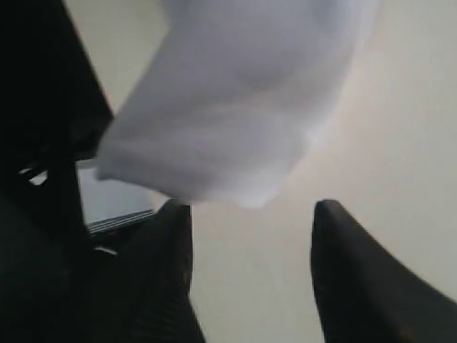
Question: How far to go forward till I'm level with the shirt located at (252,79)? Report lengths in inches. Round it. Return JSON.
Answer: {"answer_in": 3}

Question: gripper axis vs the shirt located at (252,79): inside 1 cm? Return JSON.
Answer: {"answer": false}

